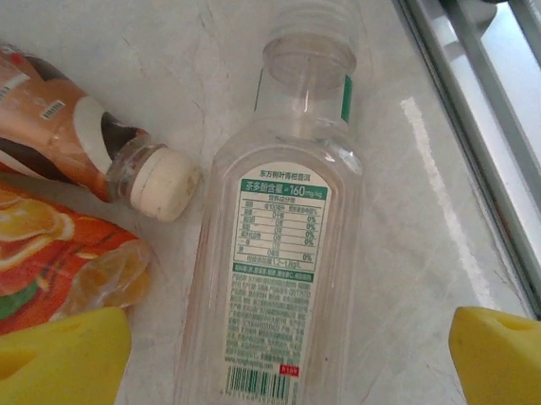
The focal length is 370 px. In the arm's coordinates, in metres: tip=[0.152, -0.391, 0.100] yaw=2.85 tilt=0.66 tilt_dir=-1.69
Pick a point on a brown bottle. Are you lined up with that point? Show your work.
Brown bottle: at (54, 133)
Spot straight below the gripper: (299, 314)
Error right in the image ~ -0.104 m
Error up in the image ~ 0.071 m
Image right, in the arm's axes = (cos(yaw), sin(yaw)) = (cos(2.85), sin(2.85)) = (-0.958, 0.287)
Image up, in the arm's axes = (-sin(yaw), cos(yaw)) = (-0.287, -0.958)
Move = error right * image right + error up * image up = -0.104 * (-0.958, 0.287) + 0.071 * (-0.287, -0.958) = (0.079, -0.098) m
Goal = tip + move = (0.152, -0.391) + (0.079, -0.098) = (0.231, -0.489) m
Distance to move = sqrt(0.079**2 + (-0.098)**2) = 0.126 m
Lined up (within 0.02 m)? 0.126 >= 0.02, so no
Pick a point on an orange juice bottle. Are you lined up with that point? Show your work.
Orange juice bottle: at (45, 252)
Spot straight below the gripper: (299, 314)
Error right in the image ~ -0.091 m
Error up in the image ~ 0.021 m
Image right, in the arm's axes = (cos(yaw), sin(yaw)) = (cos(2.85), sin(2.85)) = (-0.958, 0.287)
Image up, in the arm's axes = (-sin(yaw), cos(yaw)) = (-0.287, -0.958)
Move = error right * image right + error up * image up = -0.091 * (-0.958, 0.287) + 0.021 * (-0.287, -0.958) = (0.081, -0.046) m
Goal = tip + move = (0.152, -0.391) + (0.081, -0.046) = (0.233, -0.437) m
Distance to move = sqrt(0.081**2 + (-0.046)**2) = 0.093 m
Lined up (within 0.02 m)? 0.093 >= 0.02, so no
